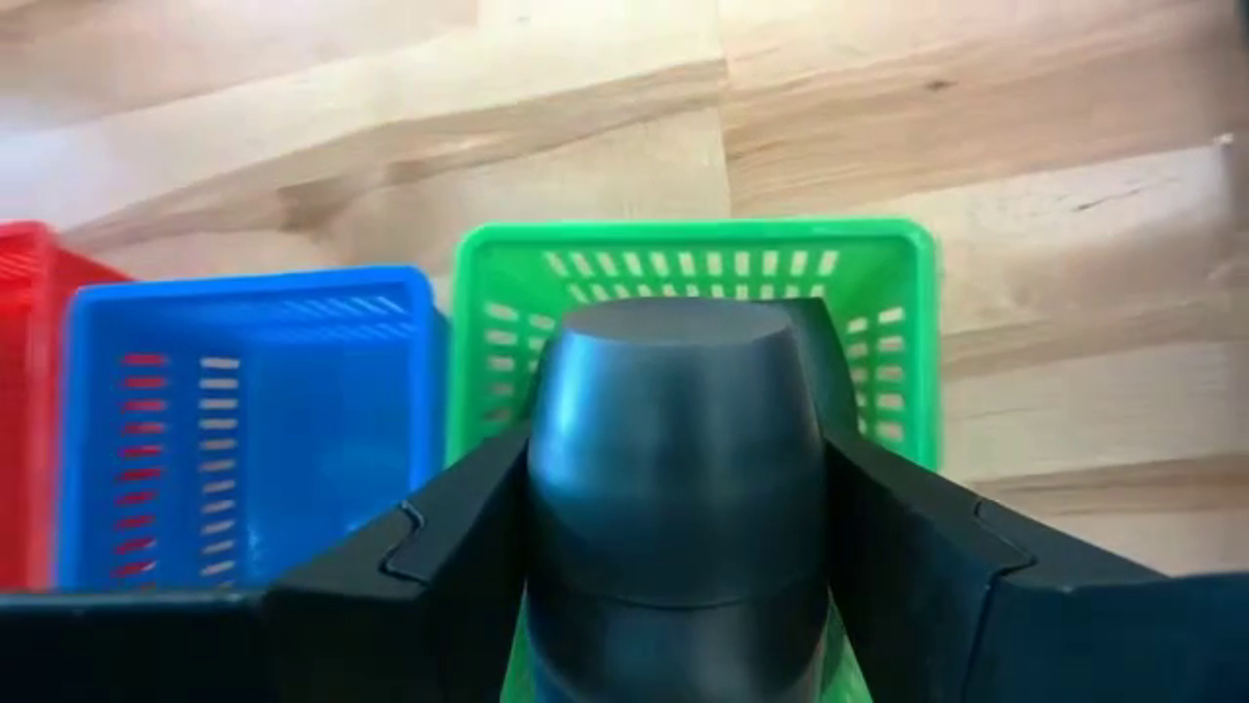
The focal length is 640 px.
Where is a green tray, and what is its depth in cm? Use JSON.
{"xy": [535, 270], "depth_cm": 16.8}
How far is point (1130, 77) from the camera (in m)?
0.187
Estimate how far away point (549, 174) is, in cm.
21.9
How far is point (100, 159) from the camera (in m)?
0.257
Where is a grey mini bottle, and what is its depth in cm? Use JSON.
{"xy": [678, 592], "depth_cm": 7.7}
